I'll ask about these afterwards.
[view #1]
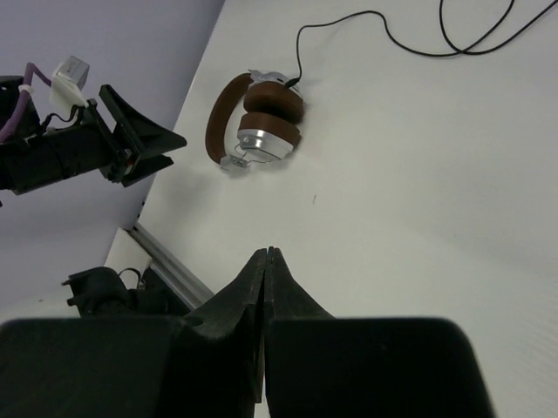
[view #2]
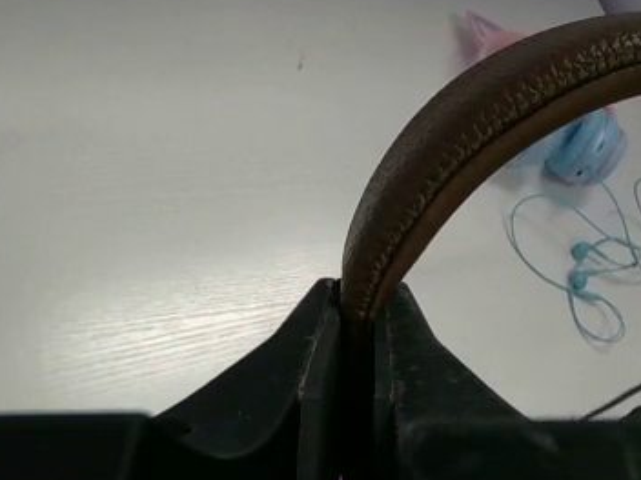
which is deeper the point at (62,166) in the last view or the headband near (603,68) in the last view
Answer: The point at (62,166) in the last view.
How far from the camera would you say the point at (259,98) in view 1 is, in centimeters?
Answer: 43.6 cm.
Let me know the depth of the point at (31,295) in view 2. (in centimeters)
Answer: 50.0 cm.
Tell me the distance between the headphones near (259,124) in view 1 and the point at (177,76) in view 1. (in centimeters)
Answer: 43.0 cm.
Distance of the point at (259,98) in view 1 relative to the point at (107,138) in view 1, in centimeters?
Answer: 19.4 cm.
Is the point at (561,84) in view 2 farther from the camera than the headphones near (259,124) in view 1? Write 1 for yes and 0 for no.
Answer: 0
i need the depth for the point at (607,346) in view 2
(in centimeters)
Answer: 65.8 cm.
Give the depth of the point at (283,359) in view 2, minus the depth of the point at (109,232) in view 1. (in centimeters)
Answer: -66.3 cm.
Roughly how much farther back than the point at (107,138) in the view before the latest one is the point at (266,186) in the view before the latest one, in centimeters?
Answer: 6.9 cm.
